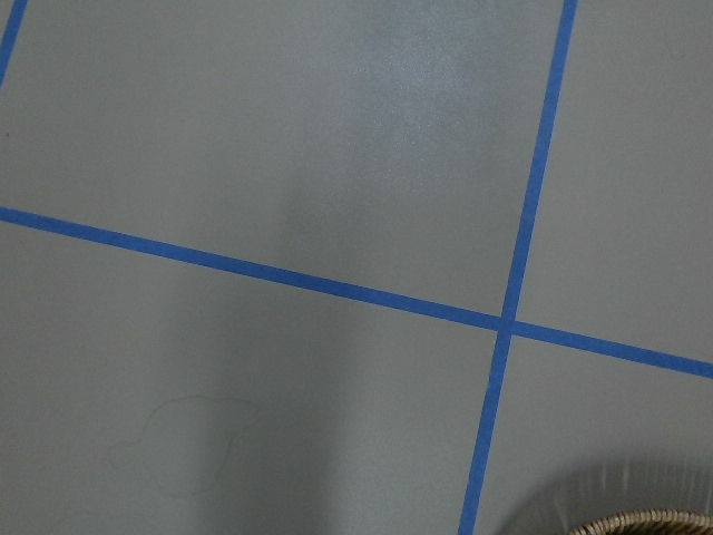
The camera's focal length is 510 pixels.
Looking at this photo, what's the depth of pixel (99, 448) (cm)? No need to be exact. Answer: 35cm.
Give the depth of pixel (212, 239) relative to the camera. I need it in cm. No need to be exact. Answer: 37cm.
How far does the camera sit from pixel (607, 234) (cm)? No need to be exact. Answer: 37cm.
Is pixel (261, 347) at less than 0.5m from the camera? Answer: Yes.
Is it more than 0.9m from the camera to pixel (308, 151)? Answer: No.
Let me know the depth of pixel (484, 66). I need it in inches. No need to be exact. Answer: 15in.
